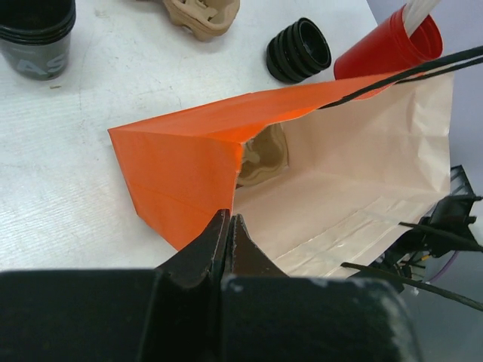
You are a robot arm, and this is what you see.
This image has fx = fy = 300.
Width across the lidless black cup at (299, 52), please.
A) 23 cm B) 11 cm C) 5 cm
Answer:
B
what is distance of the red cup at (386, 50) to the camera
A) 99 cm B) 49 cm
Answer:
B
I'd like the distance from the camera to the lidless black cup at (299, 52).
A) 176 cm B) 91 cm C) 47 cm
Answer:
C
